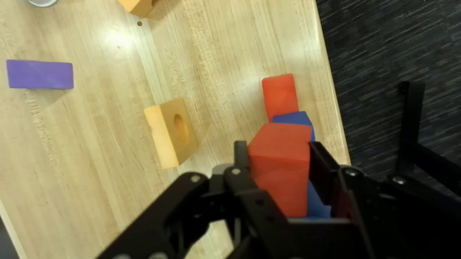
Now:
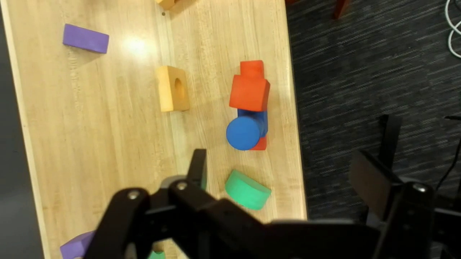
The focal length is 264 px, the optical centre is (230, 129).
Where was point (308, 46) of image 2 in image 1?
hidden
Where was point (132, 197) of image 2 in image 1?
on the gripper
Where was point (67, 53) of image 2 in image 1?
[23, 94]
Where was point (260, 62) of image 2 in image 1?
[290, 76]
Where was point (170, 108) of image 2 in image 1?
[175, 164]
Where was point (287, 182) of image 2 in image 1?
hidden
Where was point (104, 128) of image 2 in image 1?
[92, 182]
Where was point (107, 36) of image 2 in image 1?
[69, 65]
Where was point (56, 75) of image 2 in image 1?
[15, 123]
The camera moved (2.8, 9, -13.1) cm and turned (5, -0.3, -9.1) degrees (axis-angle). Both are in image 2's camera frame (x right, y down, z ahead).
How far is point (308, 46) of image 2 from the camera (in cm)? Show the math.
Same point in image 1: hidden, so can't triangulate
Estimated depth: about 138.9 cm
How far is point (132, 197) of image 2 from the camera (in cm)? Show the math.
Same point in image 1: it moves with the camera, so can't triangulate
Estimated depth: about 10.2 cm
